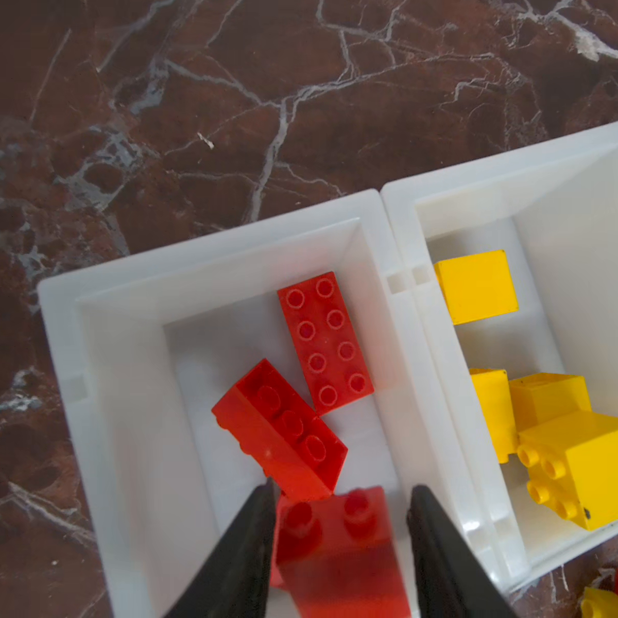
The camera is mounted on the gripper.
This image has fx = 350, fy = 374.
**If sunlight bounced off a mirror at the yellow brick near (x=476, y=279) and landed on the red lego near (x=325, y=340), which way in the frame would the reflected light travel, left or right?**
left

**If the picture were mirrored horizontally, on which side of the red lego near (x=325, y=340) would the yellow brick near (x=476, y=279) show up, right or left?**
left

